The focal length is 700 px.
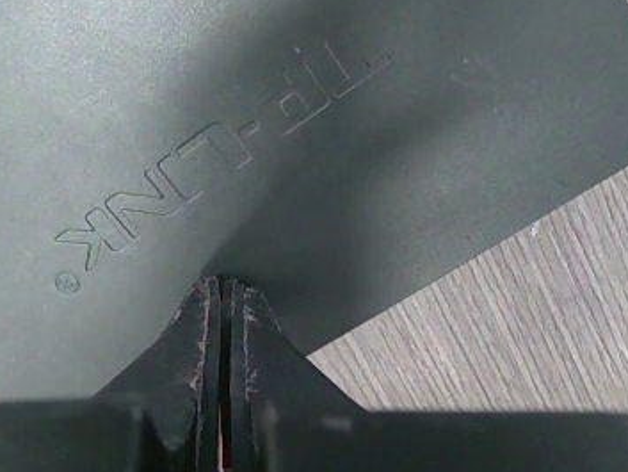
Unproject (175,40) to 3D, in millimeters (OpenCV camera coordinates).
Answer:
(-26, -37, 129)

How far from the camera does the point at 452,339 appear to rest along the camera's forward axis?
7.53 inches

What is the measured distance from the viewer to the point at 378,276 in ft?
0.50

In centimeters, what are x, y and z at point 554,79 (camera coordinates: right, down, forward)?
(4.5, -3.0, 13.6)

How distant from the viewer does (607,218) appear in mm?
181

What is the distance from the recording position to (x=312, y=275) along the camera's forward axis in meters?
0.15

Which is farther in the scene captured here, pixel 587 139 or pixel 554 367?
pixel 554 367

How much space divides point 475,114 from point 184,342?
7.2 cm

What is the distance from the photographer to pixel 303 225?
146 mm

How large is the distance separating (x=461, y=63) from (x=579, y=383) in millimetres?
108

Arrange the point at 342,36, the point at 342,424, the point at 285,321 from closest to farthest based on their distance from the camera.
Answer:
the point at 342,424 < the point at 342,36 < the point at 285,321

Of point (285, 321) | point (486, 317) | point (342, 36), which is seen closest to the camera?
point (342, 36)

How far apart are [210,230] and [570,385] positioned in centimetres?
11.4

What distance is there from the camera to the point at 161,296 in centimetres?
15.2

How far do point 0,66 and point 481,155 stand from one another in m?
0.10

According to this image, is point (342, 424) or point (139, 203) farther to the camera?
point (139, 203)

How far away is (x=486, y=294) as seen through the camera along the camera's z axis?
187mm

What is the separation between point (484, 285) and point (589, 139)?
5.6 centimetres

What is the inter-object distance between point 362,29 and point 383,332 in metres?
0.09

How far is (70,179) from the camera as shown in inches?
5.51

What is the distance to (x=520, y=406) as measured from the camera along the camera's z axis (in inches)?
7.93

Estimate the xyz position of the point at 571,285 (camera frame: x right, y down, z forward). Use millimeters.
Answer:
(66, 13, 188)

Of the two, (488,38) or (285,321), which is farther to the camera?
(285,321)
